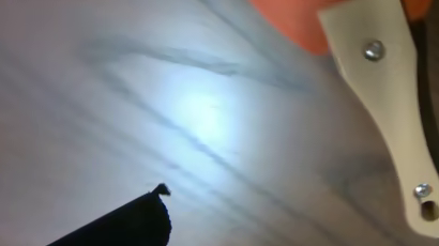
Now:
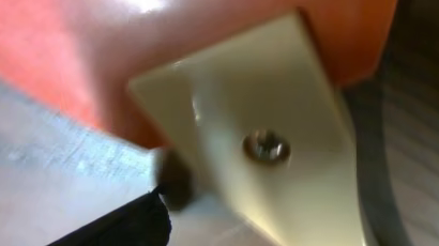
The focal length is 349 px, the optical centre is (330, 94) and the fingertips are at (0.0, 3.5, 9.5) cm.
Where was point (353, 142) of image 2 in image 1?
[414, 52]
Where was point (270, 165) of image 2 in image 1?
[374, 64]
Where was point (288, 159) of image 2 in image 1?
[383, 61]
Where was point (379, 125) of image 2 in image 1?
[425, 44]
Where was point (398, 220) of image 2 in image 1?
[436, 127]
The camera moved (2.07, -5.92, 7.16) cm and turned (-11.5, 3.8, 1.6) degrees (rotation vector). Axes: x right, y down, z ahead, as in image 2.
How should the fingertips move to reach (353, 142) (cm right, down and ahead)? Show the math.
In image 1: (414, 52)
Lens distortion: small
With the camera's turn undone = (414, 52) rotated by (11.5, -3.8, -1.6) degrees = (391, -23)
Parallax in y = -23 - 142 = -165 px
Pixels from centre = -23 - 94 = -117 px
Depth = (focal length * move down - pixels from centre * move ahead) / parallax = (349 * (-5.92) - (-117) * 7.16) / (-165) = (-2066.08 - (-837.72)) / (-165) = -1228.36 / (-165) = 7.4 cm
Right of the camera = (x - centre x) * depth / focal length = (353 - 330) * 7.4 / 349 = 0.5 cm
Down from the camera = (y - centre y) * depth / focal length = (142 - 94) * 7.4 / 349 = 1.0 cm
From the fingertips = (right, down, depth) - fingertips = (0.5, 1.0, 7.4) - (0.0, 3.5, 9.5) = (0.5, -2.5, -2.1) cm
Would the fingertips close on that exact spot? no
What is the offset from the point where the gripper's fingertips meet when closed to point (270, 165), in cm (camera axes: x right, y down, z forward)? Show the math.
In image 1: (374, 64)
Lens distortion: small
With the camera's turn undone = (374, 64) rotated by (11.5, -3.8, -1.6) degrees = (350, -9)
Parallax in y = -9 - 165 = -174 px
Pixels from centre = -9 - 94 = -103 px
Depth = (focal length * move down - pixels from centre * move ahead) / parallax = (349 * (-5.92) - (-103) * 7.16) / (-174) = (-2066.08 - (-737.48)) / (-174) = -1328.6 / (-174) = 7.6 cm
Right of the camera = (x - centre x) * depth / focal length = (270 - 330) * 7.6 / 349 = -1.3 cm
Down from the camera = (y - centre y) * depth / focal length = (165 - 94) * 7.6 / 349 = 1.5 cm
From the fingertips = (right, down, depth) - fingertips = (-1.3, 1.5, 7.6) - (0.0, 3.5, 9.5) = (-1.3, -2.0, -1.9) cm
Would the fingertips close on that exact spot? no
